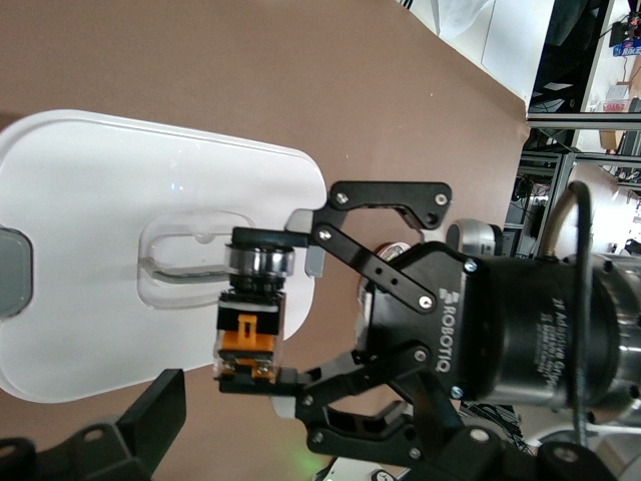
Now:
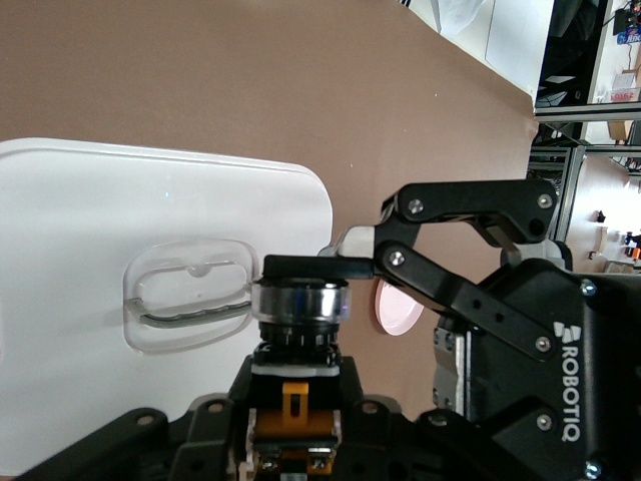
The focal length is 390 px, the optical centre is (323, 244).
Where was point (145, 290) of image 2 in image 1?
[157, 251]
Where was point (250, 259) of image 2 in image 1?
hidden
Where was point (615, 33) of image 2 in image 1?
[611, 45]
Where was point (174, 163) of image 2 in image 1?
[188, 140]
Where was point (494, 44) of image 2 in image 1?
[491, 49]
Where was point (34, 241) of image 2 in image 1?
[67, 198]
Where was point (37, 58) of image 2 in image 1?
[66, 39]
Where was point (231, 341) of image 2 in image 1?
hidden
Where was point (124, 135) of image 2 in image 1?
[139, 114]
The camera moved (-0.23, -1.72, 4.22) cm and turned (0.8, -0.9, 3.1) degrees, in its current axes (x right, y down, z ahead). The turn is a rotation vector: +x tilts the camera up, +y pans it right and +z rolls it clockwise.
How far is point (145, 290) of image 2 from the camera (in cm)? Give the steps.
In image 1: (157, 251)
Lens distortion: small
Corrected for the turn = (157, 251) rotated by (-0.8, 0.9, -3.1) degrees = (165, 265)
Parallax in y = 265 - 290 = -25 px
Pixels from centre = 265 - 244 = 21 px
Depth = (focal length * move down - pixels from centre * move ahead) / parallax = (390 * (-1.72) - 21 * 4.22) / (-25) = (-670.8 - 88.62) / (-25) = -759.42 / (-25) = 30.4 cm
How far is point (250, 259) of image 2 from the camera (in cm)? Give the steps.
In image 1: hidden, so can't triangulate
Depth by eye ≈ 37.1 cm
